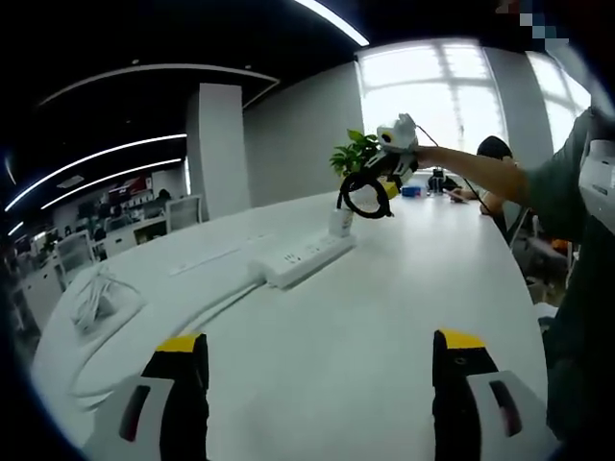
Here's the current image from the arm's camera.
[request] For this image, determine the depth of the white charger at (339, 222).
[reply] 14.8 inches
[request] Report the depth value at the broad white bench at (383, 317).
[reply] 7.8 inches
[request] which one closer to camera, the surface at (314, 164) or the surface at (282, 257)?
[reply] the surface at (282, 257)
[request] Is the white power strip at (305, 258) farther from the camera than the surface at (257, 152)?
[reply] nope
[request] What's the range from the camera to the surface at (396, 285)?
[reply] 9.9 inches
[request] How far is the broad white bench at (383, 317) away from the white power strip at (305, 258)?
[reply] 5.9 inches
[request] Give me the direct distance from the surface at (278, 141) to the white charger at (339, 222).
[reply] 120.8 inches
